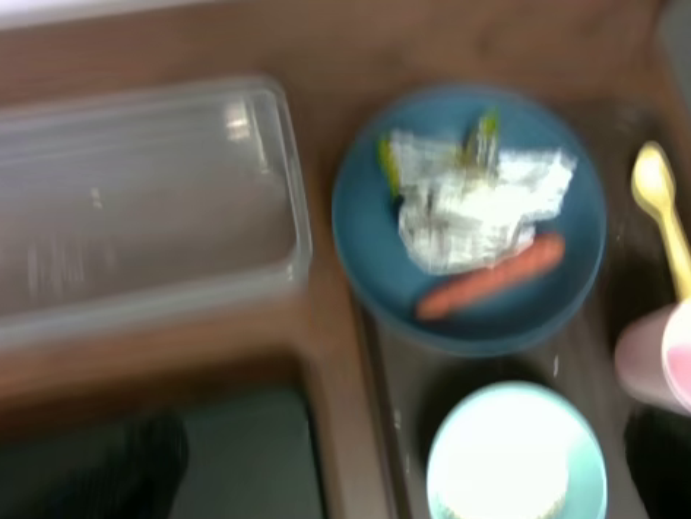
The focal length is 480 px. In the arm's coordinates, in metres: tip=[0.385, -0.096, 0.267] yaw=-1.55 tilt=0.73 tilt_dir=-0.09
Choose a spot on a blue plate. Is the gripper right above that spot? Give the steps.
Blue plate: at (491, 329)
Where the gripper would land: (369, 406)
Gap right in the picture ≈ 0.086 m
Gap up in the picture ≈ 0.055 m
Picture right, in the arm's axes = (cos(yaw), sin(yaw)) = (cos(-1.55), sin(-1.55)) = (0.021, -1.000)
Picture up, in the arm's axes = (-sin(yaw), cos(yaw)) = (1.000, 0.021)
Move = gap right × picture right + gap up × picture up = 0.086 × (0.021, -1.000) + 0.055 × (1.000, 0.021) = (0.057, -0.085) m
Target = tip + move = (0.385, -0.096) + (0.057, -0.085) = (0.442, -0.181) m
Distance to move = √(0.057² + (-0.085)²) = 0.102 m
Lined up (within 0.02 m)? 0.102 ≥ 0.02, so no
